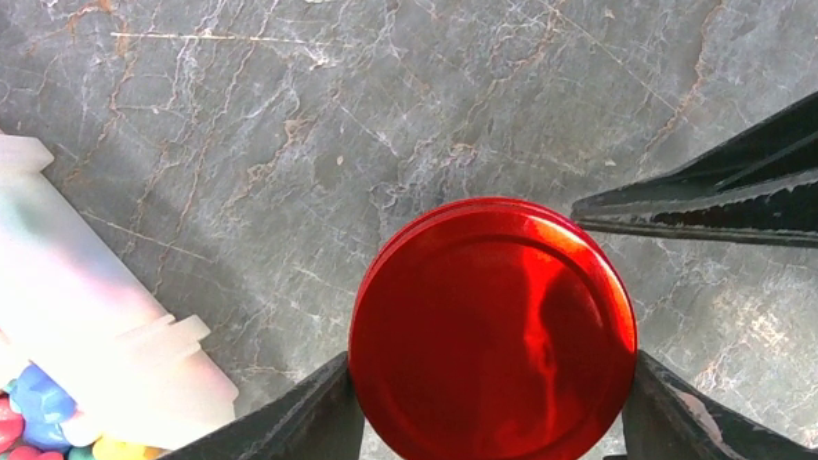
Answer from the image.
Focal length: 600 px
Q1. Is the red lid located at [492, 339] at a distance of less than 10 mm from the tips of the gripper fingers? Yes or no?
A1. No.

